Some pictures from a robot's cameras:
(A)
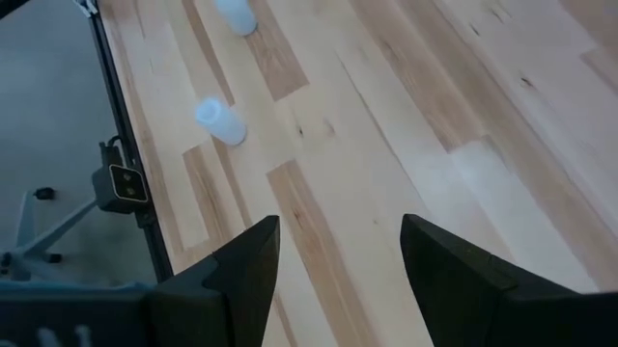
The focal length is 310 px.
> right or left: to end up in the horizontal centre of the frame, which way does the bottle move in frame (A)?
Right
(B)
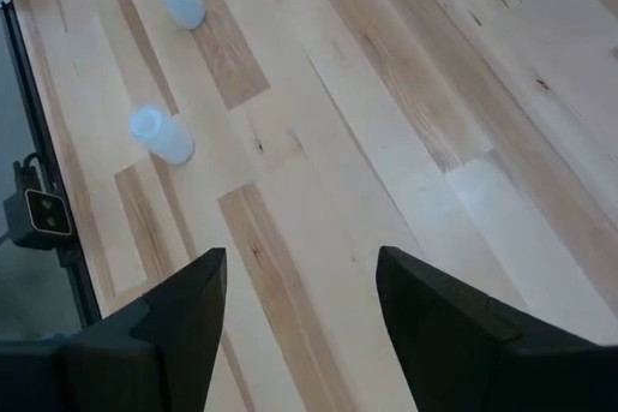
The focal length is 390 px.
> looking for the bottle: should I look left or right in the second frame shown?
Left
